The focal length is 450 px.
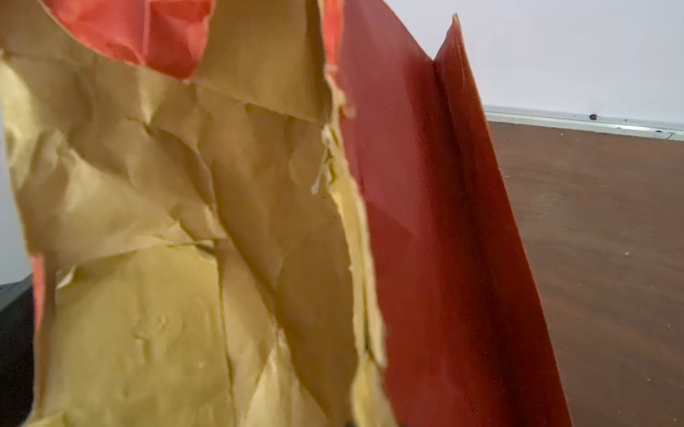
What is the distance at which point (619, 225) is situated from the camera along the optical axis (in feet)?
1.520

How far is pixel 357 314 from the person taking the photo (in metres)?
0.079

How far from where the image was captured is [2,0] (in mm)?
86

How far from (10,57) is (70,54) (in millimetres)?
11

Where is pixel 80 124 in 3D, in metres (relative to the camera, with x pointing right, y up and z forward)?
(-0.055, 0.018, 0.095)

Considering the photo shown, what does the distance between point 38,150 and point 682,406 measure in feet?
1.398

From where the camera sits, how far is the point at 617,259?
1.436 ft

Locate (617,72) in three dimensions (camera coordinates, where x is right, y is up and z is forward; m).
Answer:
(0.328, 0.158, 0.511)

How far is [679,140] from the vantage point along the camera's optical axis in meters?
0.508

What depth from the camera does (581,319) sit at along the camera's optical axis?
40.8 cm

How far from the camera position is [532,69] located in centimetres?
57.3

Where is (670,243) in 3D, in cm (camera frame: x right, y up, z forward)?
(32.1, -2.6, 42.8)

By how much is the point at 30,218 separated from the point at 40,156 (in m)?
0.012

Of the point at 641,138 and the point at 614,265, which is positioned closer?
the point at 614,265

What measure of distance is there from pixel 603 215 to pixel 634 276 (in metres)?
0.080

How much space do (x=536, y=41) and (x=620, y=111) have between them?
132mm

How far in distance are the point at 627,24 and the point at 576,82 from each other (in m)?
0.090

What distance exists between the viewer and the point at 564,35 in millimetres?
518

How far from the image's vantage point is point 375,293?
8.1 cm
